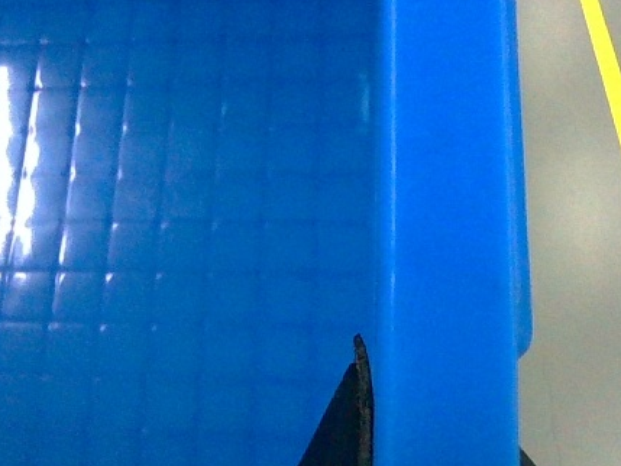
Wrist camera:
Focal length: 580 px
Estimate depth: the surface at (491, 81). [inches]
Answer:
2.8 in
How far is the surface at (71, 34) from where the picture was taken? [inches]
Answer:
10.5 in
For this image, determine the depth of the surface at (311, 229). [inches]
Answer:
9.2 in
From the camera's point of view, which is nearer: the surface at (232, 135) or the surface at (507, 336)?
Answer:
The surface at (507, 336)
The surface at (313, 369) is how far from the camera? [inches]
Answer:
8.8 in
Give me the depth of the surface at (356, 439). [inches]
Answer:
2.7 in
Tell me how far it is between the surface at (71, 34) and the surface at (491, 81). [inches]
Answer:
9.7 in
